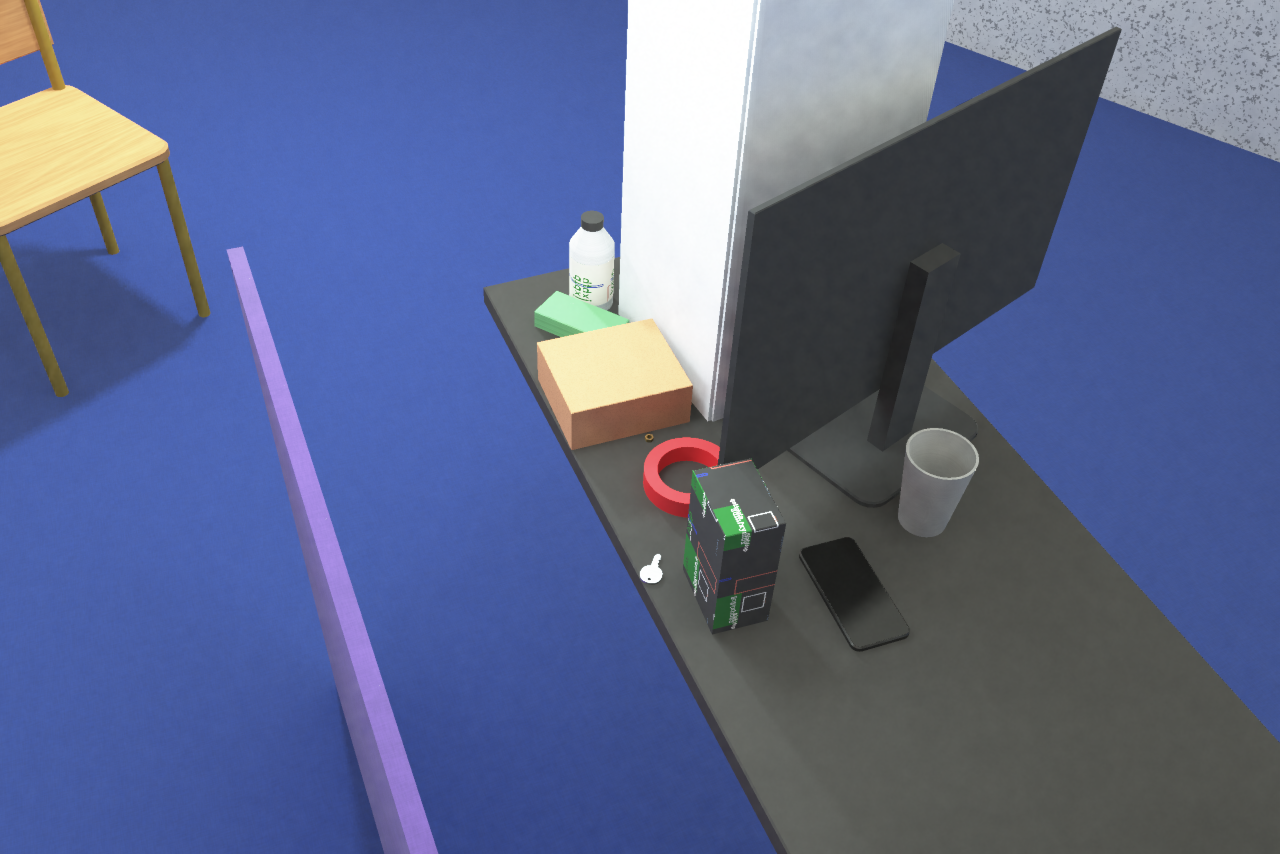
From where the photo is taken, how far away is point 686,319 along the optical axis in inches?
56.72

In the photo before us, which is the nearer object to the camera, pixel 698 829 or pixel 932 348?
pixel 932 348

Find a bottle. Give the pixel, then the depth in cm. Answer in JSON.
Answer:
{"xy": [592, 262], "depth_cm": 156.1}

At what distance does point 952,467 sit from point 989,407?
1472 millimetres

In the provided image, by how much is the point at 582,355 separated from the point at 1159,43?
9.613 ft

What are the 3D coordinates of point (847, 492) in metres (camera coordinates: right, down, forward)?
(0.244, 0.077, 1.391)

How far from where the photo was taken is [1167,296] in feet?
10.084

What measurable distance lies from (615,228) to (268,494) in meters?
1.225

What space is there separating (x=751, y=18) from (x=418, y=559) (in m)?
1.505

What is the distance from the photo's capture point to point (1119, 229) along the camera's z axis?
3287 millimetres

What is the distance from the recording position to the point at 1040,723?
118.5 centimetres

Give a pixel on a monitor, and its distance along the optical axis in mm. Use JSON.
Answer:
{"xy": [890, 273], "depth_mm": 1250}

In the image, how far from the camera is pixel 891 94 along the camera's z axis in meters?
1.264

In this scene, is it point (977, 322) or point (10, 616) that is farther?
point (10, 616)

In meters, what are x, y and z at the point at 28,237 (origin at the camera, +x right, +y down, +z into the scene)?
(-1.587, -0.492, 3.068)

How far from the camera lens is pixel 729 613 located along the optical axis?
1.229m

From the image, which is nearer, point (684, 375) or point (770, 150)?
point (770, 150)

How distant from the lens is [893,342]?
1338 mm

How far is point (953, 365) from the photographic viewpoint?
2.843m
